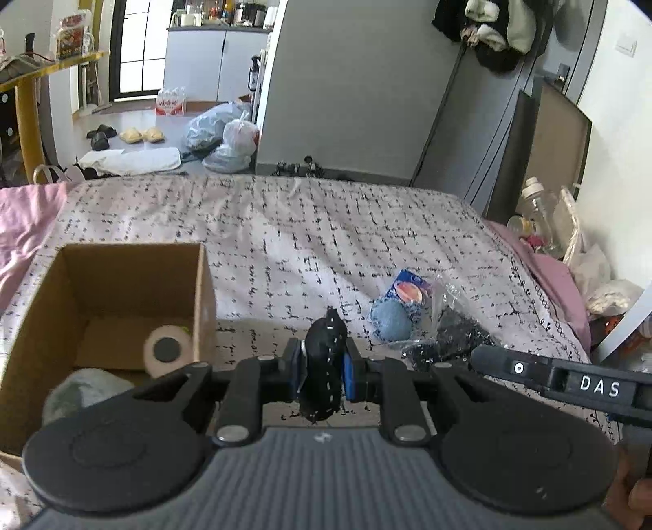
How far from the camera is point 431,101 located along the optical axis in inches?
53.86

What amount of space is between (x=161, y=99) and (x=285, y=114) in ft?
4.350

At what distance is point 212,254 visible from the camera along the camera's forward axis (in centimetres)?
37.8

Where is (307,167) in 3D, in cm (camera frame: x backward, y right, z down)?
(-141.5, -7.5, -51.4)

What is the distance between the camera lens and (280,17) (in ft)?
3.240

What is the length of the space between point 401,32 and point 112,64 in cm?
264.2

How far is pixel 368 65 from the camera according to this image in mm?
1186

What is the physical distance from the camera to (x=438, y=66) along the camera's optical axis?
1214mm

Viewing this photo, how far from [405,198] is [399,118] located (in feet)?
3.569

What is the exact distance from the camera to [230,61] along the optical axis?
6.243ft

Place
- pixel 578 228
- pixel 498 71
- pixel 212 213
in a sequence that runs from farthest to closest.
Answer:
1. pixel 498 71
2. pixel 578 228
3. pixel 212 213

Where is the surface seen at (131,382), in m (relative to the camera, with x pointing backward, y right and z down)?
(-0.226, -0.175, 0.100)

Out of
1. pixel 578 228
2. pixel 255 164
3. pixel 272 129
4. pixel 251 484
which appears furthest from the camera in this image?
pixel 255 164

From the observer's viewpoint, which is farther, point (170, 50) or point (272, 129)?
point (170, 50)

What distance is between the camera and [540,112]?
1.875 feet

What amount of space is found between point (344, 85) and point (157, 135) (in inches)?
47.38

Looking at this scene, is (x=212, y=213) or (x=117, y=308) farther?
(x=212, y=213)

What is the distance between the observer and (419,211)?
566mm

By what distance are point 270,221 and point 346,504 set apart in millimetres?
451

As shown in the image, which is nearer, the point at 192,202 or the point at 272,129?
the point at 192,202

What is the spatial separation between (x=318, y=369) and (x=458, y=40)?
1628 millimetres

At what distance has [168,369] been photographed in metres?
0.216

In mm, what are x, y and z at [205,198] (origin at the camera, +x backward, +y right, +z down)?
(-472, -196, -126)
